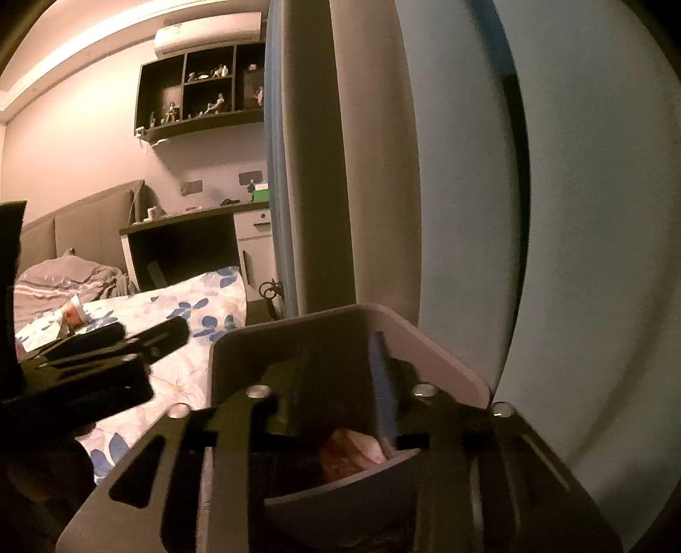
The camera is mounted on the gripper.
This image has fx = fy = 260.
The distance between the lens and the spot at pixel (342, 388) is 39.8 centimetres.
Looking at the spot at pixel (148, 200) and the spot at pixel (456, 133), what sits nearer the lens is the spot at pixel (456, 133).
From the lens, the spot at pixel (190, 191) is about 170.1 centimetres away.
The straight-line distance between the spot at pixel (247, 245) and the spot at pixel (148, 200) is 102.6 centimetres.
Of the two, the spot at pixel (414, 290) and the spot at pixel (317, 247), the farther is the spot at pixel (317, 247).
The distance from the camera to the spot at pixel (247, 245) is 141.3 centimetres.
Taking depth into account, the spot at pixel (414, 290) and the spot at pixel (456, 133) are 20.2 centimetres apart.
